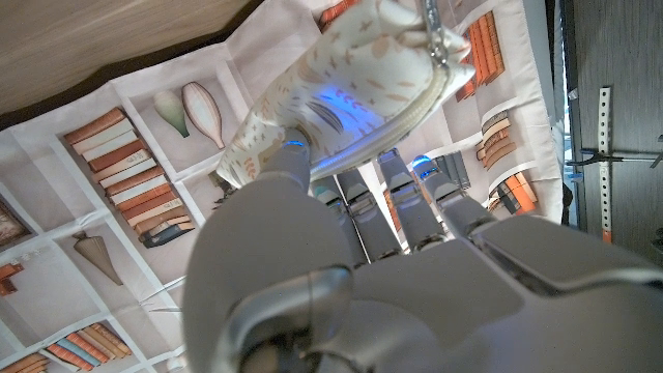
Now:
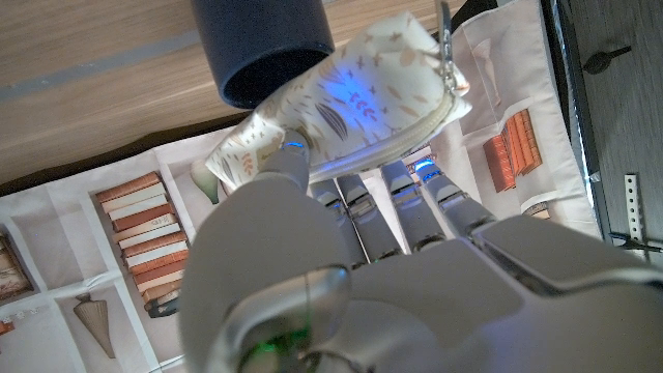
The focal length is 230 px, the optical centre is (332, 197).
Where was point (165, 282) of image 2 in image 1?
[153, 215]
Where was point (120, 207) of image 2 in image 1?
[92, 148]
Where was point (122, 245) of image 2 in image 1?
[104, 184]
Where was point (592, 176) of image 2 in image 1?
[570, 93]
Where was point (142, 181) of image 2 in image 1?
[107, 119]
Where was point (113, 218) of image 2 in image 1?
[88, 158]
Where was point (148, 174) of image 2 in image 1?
[112, 110]
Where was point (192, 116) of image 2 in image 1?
[143, 42]
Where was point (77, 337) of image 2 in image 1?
[83, 271]
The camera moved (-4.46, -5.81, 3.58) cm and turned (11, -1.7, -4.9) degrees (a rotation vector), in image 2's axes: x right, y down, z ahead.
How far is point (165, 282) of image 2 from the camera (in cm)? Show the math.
In image 1: (153, 215)
Lens distortion: small, but non-square pixels can throw off triangulation
Estimated depth ≈ 46.3 cm
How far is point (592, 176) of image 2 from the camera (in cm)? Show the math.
In image 1: (570, 93)
Lens distortion: small, but non-square pixels can throw off triangulation
Estimated depth ≈ 129.1 cm
